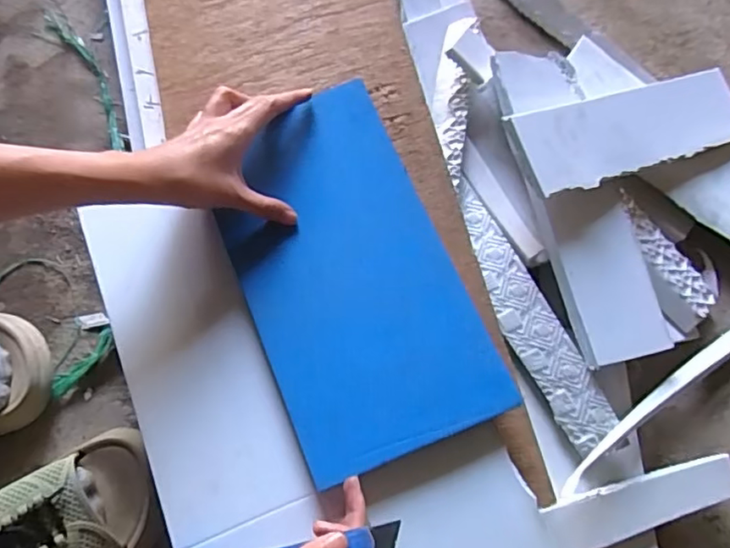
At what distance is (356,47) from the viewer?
51.9cm

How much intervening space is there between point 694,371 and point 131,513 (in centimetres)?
48.2

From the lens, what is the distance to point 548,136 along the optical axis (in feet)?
1.586

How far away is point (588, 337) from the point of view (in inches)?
18.51

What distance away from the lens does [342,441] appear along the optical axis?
392 millimetres

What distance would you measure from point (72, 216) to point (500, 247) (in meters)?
0.406

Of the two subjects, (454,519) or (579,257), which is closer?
(454,519)

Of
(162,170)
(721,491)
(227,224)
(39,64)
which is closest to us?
(162,170)

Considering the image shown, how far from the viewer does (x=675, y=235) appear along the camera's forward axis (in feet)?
1.781

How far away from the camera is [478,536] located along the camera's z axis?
38.2 cm

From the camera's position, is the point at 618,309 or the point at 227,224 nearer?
the point at 227,224

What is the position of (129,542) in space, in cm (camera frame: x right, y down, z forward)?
(-18.2, 20.8, 43.5)

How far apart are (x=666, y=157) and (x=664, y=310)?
137mm

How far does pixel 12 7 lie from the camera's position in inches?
24.38

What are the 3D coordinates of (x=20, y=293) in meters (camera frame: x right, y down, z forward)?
(-0.320, 0.018, 0.521)

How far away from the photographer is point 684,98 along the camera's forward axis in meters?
0.554

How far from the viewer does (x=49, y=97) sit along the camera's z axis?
593 mm

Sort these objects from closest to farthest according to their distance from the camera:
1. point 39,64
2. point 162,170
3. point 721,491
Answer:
point 162,170
point 721,491
point 39,64

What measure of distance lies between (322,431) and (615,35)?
1.751 ft

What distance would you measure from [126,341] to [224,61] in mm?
264

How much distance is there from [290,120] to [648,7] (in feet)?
1.502

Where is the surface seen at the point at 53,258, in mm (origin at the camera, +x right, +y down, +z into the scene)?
(-296, -14, 536)

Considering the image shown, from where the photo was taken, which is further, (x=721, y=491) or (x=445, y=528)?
(x=721, y=491)
